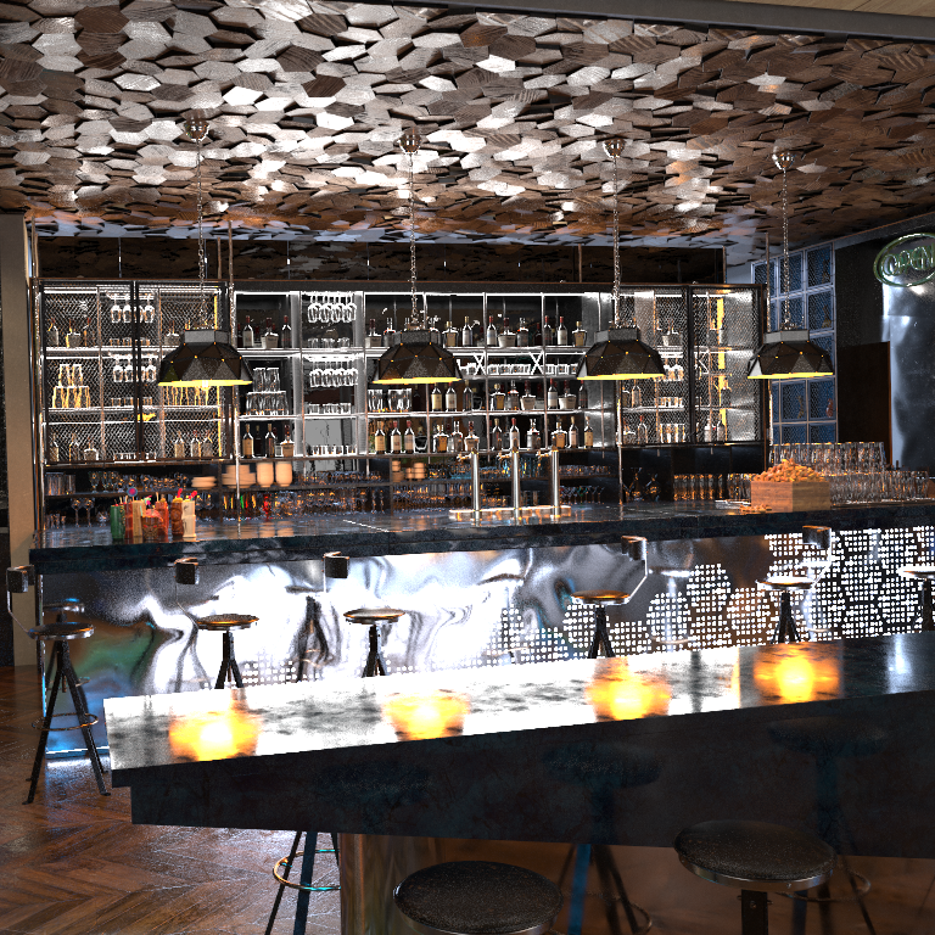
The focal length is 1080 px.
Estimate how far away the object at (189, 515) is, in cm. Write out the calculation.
Opposite edges: (192, 491), (191, 538)
Physical span ≈ 27.1 cm
Apparent span = sqrt((192 - 191)^2 + (538 - 491)^2) = 47 px
Distance = focal length * physical span / apparent span = 1080 * 27.1 / 47 = 622.7 cm
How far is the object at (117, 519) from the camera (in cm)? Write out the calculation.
Opposite edges: (116, 503), (118, 541)
Physical span ≈ 21.5 cm
Apparent span = sqrt((118 - 116)^2 + (541 - 503)^2) = 38 px
Distance = focal length * physical span / apparent span = 1080 * 21.5 / 38 = 611.1 cm
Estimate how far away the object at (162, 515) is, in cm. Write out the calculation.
Opposite edges: (162, 498), (168, 537)
Physical span ≈ 23.9 cm
Apparent span = sqrt((168 - 162)^2 + (537 - 498)^2) = 39 px
Distance = focal length * physical span / apparent span = 1080 * 23.9 / 39 = 661.8 cm
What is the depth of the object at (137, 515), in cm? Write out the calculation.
Opposite edges: (144, 498), (134, 542)
Physical span ≈ 26.8 cm
Apparent span = sqrt((144 - 134)^2 + (542 - 498)^2) = 45 px
Distance = focal length * physical span / apparent span = 1080 * 26.8 / 45 = 643.2 cm
